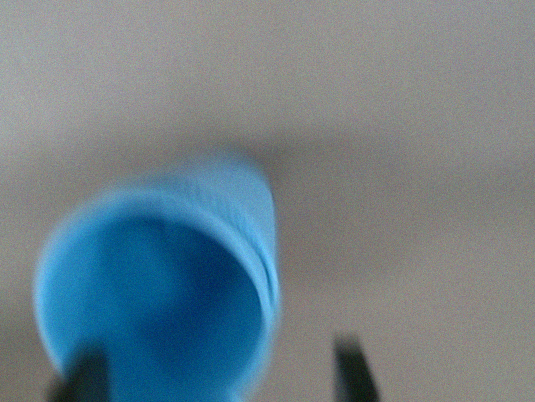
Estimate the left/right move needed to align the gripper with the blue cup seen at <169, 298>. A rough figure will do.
left: 3 cm
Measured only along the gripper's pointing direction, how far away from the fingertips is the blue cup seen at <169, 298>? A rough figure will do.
about 9 cm
